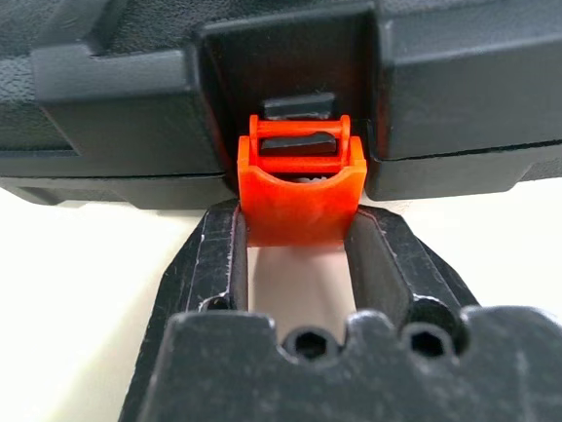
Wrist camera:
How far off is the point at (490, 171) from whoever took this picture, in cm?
Maybe 8.4 centimetres.
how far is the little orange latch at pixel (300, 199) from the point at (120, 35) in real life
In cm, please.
Around 4.7 centimetres.
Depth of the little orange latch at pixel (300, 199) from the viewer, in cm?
Roughly 8.1 centimetres from the viewpoint.
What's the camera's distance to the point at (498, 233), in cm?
9.9 centimetres.
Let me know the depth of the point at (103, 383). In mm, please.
That's 100 millimetres.
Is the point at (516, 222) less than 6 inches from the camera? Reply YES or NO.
YES
